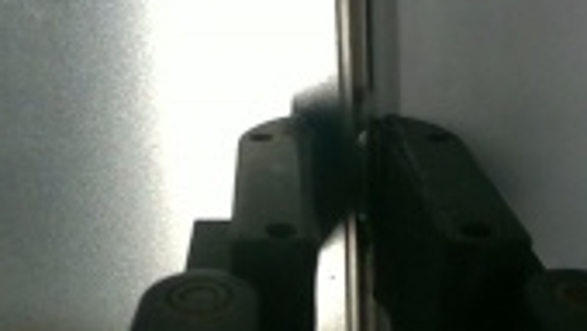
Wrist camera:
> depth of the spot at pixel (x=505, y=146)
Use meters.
About 0.10 meters
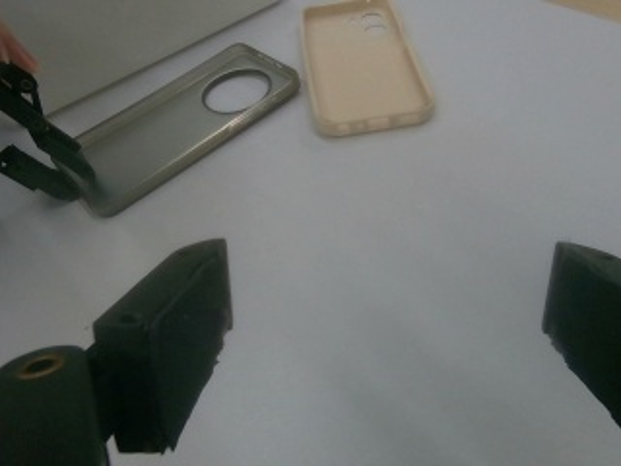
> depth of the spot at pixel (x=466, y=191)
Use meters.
About 0.23 meters
